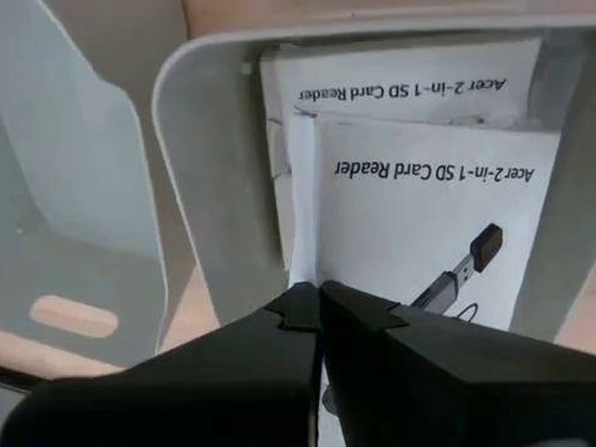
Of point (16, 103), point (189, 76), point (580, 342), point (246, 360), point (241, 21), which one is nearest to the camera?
point (246, 360)

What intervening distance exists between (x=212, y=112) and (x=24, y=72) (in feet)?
0.47

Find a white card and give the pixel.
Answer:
(421,224)

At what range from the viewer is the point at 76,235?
282 mm

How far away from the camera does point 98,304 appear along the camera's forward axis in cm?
24.7

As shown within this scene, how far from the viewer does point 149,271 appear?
0.27 meters

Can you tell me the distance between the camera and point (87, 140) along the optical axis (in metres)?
0.23

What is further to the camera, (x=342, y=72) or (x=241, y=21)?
(x=241, y=21)

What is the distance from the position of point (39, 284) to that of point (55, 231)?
0.149 ft

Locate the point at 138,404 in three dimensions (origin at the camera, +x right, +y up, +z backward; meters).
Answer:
(-0.014, -0.016, -0.035)

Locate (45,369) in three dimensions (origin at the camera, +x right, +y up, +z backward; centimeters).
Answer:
(-30.9, -17.8, -46.8)

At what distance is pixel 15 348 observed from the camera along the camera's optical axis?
1.479ft

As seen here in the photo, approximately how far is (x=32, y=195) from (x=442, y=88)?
0.27 metres

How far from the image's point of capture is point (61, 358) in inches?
17.43

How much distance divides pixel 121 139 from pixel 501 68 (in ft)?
0.63

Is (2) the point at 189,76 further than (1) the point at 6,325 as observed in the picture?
No

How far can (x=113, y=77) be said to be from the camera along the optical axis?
0.14m

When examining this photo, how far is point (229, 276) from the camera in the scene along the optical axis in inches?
7.22
